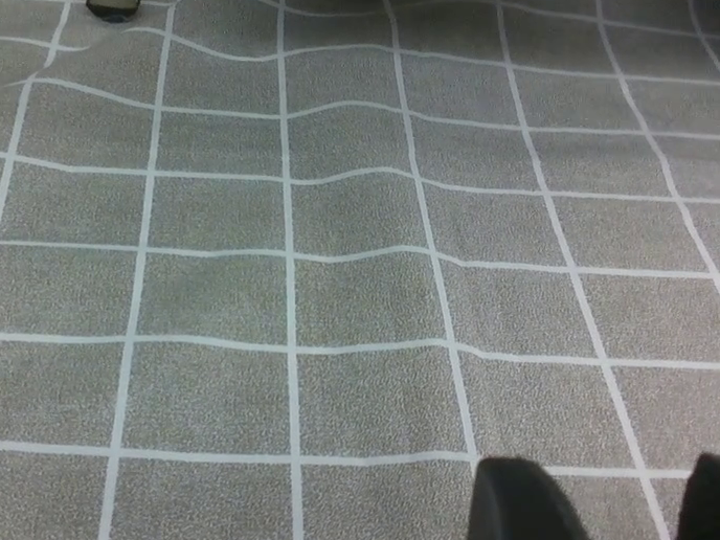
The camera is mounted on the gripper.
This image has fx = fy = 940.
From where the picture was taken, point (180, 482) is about 253 mm away.
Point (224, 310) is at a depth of 301 mm.
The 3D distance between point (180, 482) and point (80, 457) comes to 29 mm.
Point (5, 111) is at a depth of 359 mm.
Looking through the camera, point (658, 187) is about 387 mm away.
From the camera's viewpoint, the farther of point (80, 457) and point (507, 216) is point (507, 216).
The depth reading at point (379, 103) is 401 mm.
